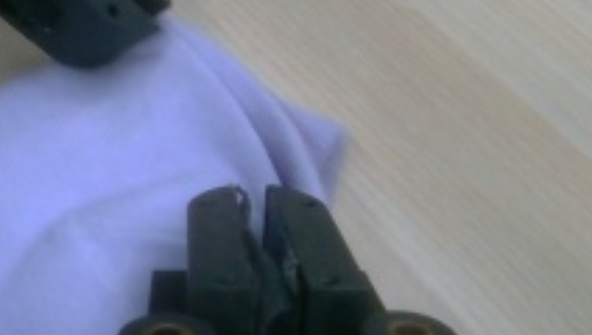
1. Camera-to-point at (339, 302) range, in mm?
Approx. 72 mm.
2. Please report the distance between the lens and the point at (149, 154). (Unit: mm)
Approx. 113 mm.
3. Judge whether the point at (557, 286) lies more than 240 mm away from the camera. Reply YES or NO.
NO.
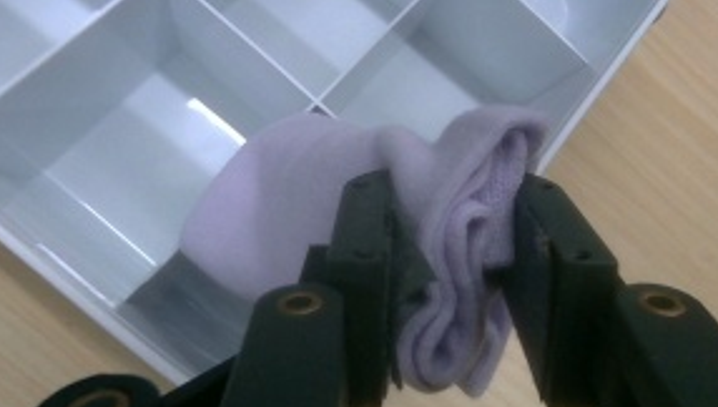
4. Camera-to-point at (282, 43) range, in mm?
Approx. 223 mm.
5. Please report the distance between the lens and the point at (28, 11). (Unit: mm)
Approx. 205 mm.
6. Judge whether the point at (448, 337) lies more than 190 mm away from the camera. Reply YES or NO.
NO.
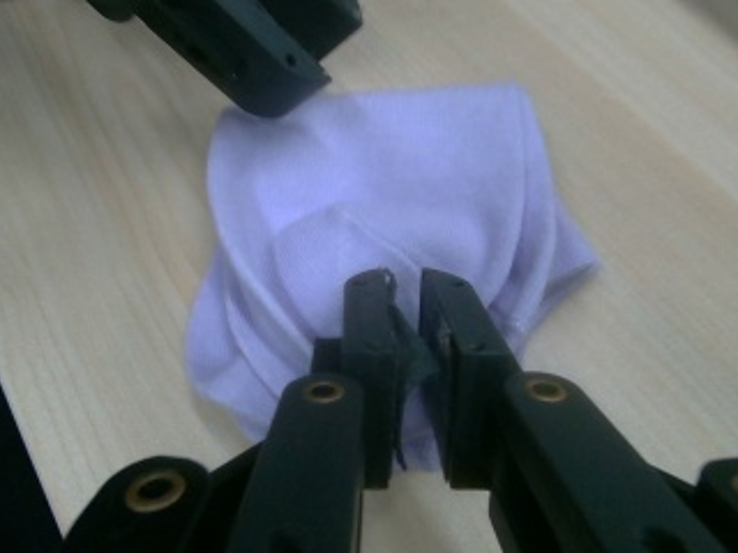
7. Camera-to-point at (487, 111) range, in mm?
Approx. 122 mm.
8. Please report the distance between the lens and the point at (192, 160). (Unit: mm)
Approx. 149 mm.
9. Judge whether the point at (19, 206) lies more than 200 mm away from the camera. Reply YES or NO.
NO.
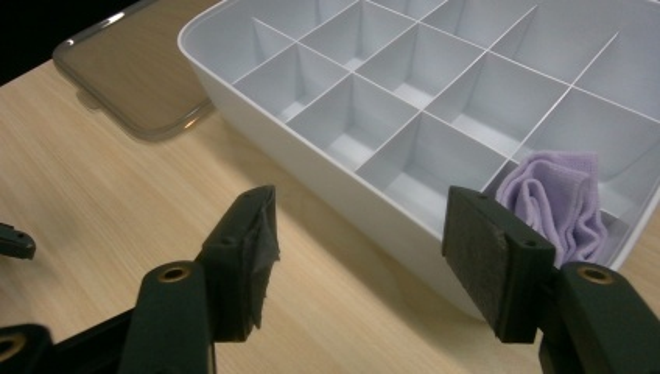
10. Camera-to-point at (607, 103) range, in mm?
Approx. 213 mm.
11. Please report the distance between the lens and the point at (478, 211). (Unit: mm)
Approx. 84 mm.
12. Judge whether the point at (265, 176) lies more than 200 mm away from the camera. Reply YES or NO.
YES.
